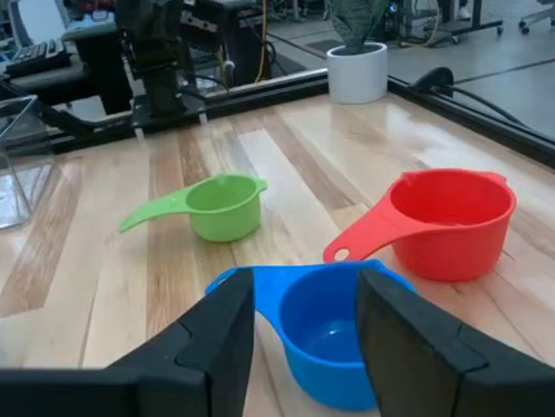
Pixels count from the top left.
Is the medium blue cup at [305, 293] positioned nearer to the camera than the handle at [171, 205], or farther away from it? Answer with closer or farther. Answer: closer
quick one: does the handle move right or left to get to the red cup at [440, 214]? Answer: right
If the robot picked up the red cup at [440, 214], would it need to carry it left or right to reach the medium blue cup at [305, 293]? Answer: left
Direction in the image for moving the medium blue cup at [305, 293] to the handle? Answer up or down. Answer: up
